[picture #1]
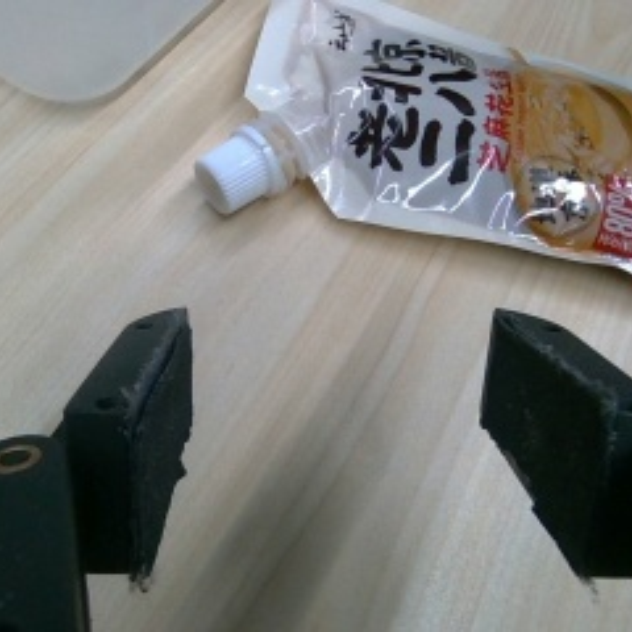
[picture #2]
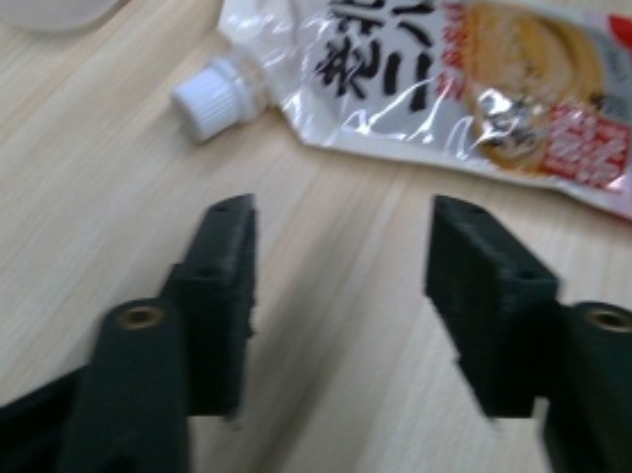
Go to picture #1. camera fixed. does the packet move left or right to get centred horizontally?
Left

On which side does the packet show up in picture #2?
Right

